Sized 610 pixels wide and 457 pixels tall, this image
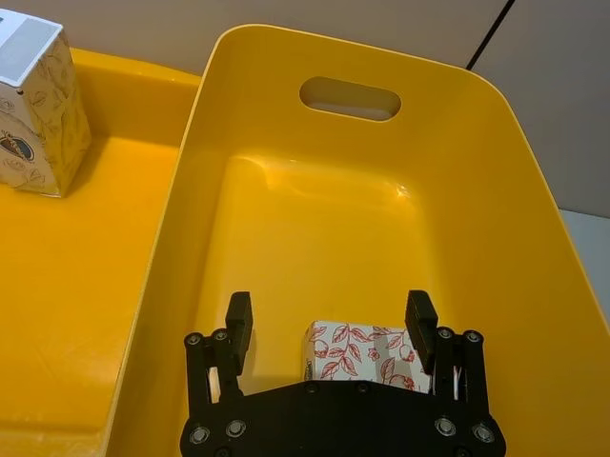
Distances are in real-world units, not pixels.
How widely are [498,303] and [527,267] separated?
1.26 inches

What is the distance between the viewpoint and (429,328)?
0.151m

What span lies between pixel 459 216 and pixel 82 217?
0.923 ft

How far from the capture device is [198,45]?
0.266 m

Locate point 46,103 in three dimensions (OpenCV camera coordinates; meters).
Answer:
(-0.154, -0.074, 0.220)

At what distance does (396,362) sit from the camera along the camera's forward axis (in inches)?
9.01

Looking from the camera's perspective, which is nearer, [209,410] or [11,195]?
[209,410]

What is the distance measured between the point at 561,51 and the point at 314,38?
171 millimetres

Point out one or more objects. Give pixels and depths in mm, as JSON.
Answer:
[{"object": "deep yellow bin", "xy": [477, 218], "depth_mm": 269}]

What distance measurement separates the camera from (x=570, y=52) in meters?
0.256

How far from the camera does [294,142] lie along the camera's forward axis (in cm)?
32.3

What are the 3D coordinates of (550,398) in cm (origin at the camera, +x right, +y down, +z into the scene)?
(12.6, 8.8, 19.2)

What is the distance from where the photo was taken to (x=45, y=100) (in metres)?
0.218

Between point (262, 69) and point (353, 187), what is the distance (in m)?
0.129

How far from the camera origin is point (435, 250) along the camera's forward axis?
12.34 inches

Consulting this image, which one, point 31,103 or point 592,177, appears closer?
point 31,103

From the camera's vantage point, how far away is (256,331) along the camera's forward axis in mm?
257

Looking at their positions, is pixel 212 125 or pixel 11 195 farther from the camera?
pixel 11 195
